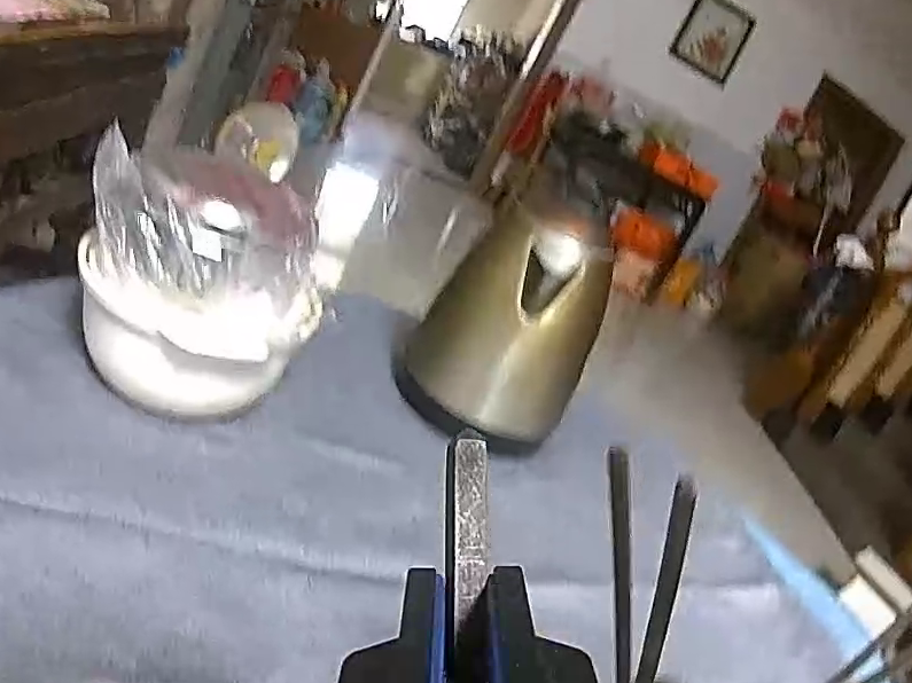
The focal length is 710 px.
**Question:** What depth would a depth sensor at the camera report for the flat metal utensil handle in cm?
**Answer:** 13.5 cm, roughly.

**Question:** The gold kettle: how wide in cm?
**Answer:** I'd say 14.1 cm.

**Question:** Okay, and how long is the gold kettle in cm?
**Answer:** It comes to about 23.9 cm.

**Question:** When you look at this picture and think about how far things are from the camera, which would you say is nearer, the gold kettle or the grey-clothed round table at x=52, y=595?
**Answer:** The grey-clothed round table is closer.

